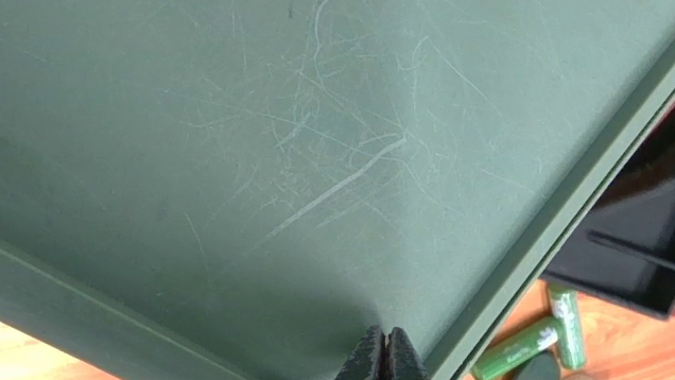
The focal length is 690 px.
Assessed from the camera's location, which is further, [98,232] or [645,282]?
[645,282]

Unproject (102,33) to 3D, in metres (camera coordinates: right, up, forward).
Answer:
(-0.038, 0.025, 0.116)

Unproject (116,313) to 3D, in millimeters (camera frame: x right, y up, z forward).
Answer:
(-38, -21, 120)

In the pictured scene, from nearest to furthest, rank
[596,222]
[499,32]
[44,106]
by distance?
[44,106], [499,32], [596,222]

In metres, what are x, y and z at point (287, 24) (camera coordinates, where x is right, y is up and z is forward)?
(-0.009, 0.029, 0.127)

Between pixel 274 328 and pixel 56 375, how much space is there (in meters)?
0.253

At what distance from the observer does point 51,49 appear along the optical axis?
0.114 metres

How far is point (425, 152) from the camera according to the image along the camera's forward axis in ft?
0.462

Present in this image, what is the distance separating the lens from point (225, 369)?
0.421ft

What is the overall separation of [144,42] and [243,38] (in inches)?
0.65

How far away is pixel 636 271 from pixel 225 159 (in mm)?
219

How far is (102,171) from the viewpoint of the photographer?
118 millimetres

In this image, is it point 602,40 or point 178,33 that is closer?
point 178,33

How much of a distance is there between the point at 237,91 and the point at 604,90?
85 millimetres

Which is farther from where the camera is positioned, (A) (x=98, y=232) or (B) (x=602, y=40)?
(B) (x=602, y=40)

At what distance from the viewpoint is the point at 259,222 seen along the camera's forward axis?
13.0cm

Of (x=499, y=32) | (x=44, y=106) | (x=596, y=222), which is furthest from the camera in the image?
(x=596, y=222)

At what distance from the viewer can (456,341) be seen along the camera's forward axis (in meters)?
0.145

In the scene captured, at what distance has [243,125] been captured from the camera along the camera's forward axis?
126 mm

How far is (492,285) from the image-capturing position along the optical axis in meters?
0.151

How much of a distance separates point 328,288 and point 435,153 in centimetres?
3.5

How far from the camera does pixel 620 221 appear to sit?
0.911 ft

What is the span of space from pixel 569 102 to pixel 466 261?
0.043m
